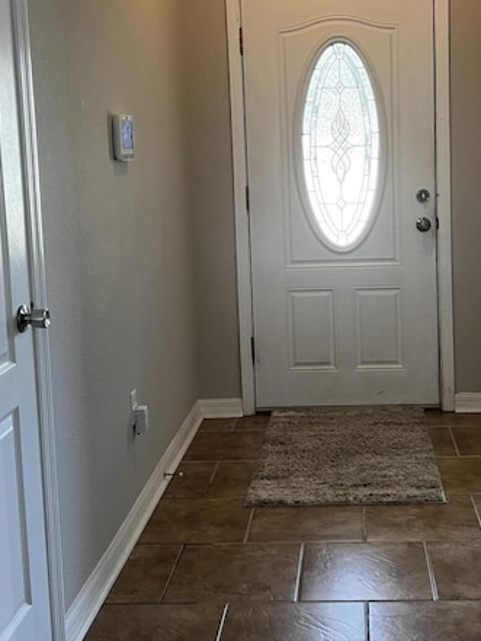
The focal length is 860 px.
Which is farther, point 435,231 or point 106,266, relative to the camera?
point 435,231

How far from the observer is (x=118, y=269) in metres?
3.03

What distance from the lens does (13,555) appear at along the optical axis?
2190 mm

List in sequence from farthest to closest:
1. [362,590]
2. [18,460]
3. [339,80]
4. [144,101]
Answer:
[339,80] → [144,101] → [362,590] → [18,460]

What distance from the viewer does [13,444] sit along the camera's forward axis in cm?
220

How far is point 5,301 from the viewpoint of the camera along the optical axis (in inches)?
83.0

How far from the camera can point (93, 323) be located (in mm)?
2760

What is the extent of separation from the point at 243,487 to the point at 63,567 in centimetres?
119

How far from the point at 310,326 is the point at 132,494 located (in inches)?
59.6

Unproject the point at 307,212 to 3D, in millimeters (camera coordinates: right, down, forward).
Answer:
(336, -541, 4266)

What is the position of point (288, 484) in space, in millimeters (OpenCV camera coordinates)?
(198, 654, 3548)

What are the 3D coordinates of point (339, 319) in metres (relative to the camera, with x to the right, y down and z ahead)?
(0.50, -0.01, 4.37)

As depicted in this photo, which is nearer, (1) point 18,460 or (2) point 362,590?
(1) point 18,460

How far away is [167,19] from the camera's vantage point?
387cm

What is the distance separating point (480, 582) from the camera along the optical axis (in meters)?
2.71

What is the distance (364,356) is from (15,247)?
2563 mm

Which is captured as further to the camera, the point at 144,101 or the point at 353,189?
the point at 353,189

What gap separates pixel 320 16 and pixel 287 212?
98 centimetres

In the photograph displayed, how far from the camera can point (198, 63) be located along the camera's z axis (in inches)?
165

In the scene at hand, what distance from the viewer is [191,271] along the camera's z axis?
4.31 metres

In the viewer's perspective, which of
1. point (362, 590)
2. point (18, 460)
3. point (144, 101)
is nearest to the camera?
point (18, 460)

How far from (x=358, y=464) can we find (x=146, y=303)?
114 centimetres

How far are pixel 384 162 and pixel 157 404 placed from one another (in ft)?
5.34
